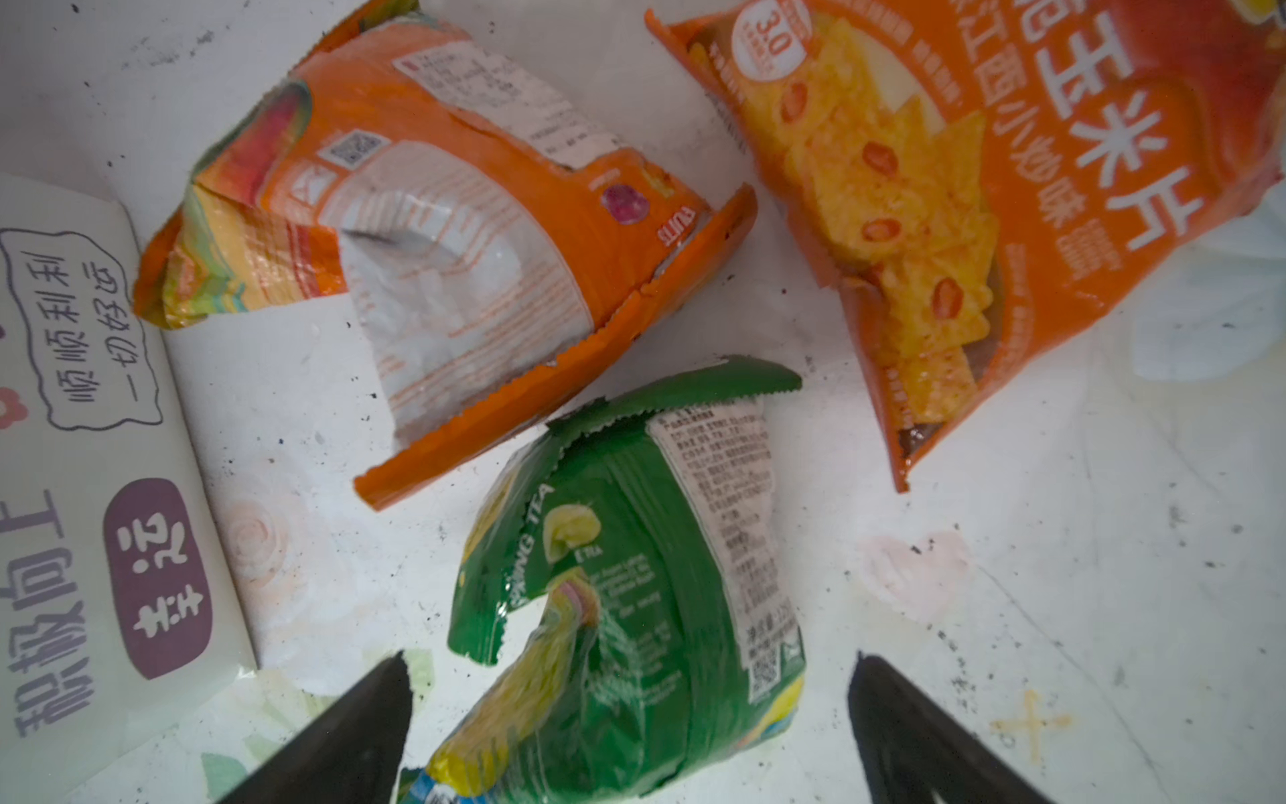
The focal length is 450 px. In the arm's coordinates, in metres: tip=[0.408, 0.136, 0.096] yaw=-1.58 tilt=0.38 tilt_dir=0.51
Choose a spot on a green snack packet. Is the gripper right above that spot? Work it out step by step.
Green snack packet: at (627, 578)
Going straight down, the gripper lands at: (625, 683)
Error right in the picture ≈ 0.001 m
Error up in the picture ≈ 0.021 m
Picture right, in the arm's axes = (cos(yaw), sin(yaw)) = (cos(-1.58), sin(-1.58)) = (-0.009, -1.000)
Picture up, in the arm's axes = (-sin(yaw), cos(yaw)) = (1.000, -0.009)
Move = error right × picture right + error up × picture up = 0.001 × (-0.009, -1.000) + 0.021 × (1.000, -0.009) = (0.021, -0.001) m
Target = tip + move = (0.408, 0.136) + (0.021, -0.001) = (0.429, 0.135) m
Length of the move = √(0.021² + (-0.001)²) = 0.021 m
Lined up (within 0.02 m)? 0.021 ≥ 0.02, so no
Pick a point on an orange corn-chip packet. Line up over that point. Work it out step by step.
Orange corn-chip packet: at (975, 181)
Going straight down, the gripper lands at: (625, 683)
Error right in the picture ≈ 0.080 m
Error up in the picture ≈ 0.104 m
Picture right, in the arm's axes = (cos(yaw), sin(yaw)) = (cos(-1.58), sin(-1.58)) = (-0.009, -1.000)
Picture up, in the arm's axes = (-sin(yaw), cos(yaw)) = (1.000, -0.009)
Move = error right × picture right + error up × picture up = 0.080 × (-0.009, -1.000) + 0.104 × (1.000, -0.009) = (0.103, -0.081) m
Target = tip + move = (0.408, 0.136) + (0.103, -0.081) = (0.511, 0.055) m
Length of the move = √(0.103² + (-0.081)²) = 0.131 m
Already lined up (within 0.02 m)? 0.131 ≥ 0.02, so no
